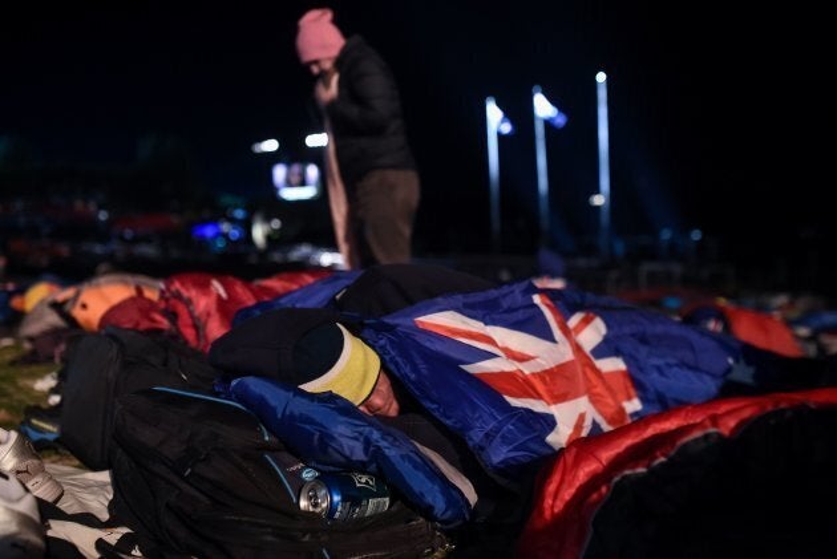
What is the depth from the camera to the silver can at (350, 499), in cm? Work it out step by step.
Opposite edges: (298, 496), (391, 496)
Real span parallel to the image plane: about 19.4 cm
Apparent span = 391 - 298 = 93 px
Focal length: about 740 px
Depth = focal length * real span / apparent span = 740 * 19.4 / 93 = 154.4 cm
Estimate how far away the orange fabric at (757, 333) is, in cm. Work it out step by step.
Opposite edges: (719, 305), (805, 354)
Real span parallel to the image plane: about 44.9 cm
Apparent span = sqrt((805 - 719)^2 + (354 - 305)^2) = 99 px
Depth = focal length * real span / apparent span = 740 * 44.9 / 99 = 335.6 cm
